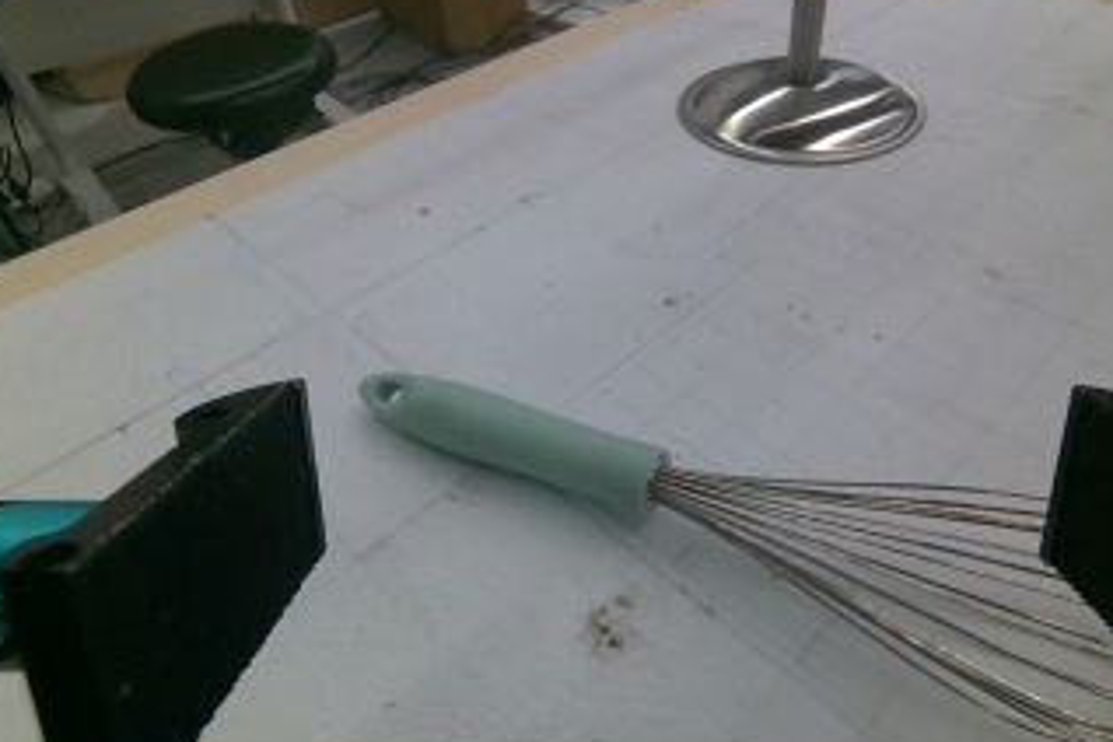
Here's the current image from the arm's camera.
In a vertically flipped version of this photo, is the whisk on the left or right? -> right
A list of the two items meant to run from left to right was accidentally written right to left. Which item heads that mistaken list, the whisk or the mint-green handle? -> the whisk
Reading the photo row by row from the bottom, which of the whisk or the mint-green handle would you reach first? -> the whisk
